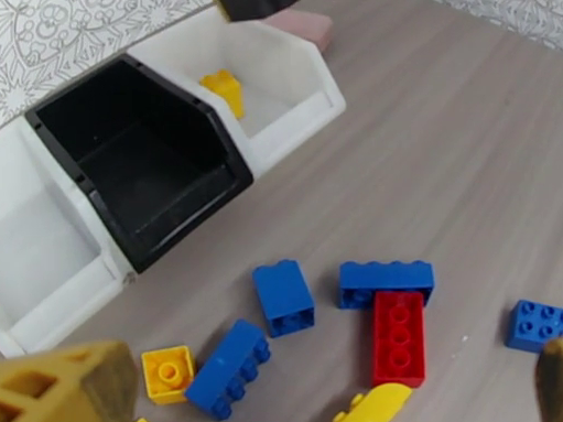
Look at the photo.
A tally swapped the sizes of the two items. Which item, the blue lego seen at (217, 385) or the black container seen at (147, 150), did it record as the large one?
the blue lego

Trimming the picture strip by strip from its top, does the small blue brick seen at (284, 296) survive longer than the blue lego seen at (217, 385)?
no

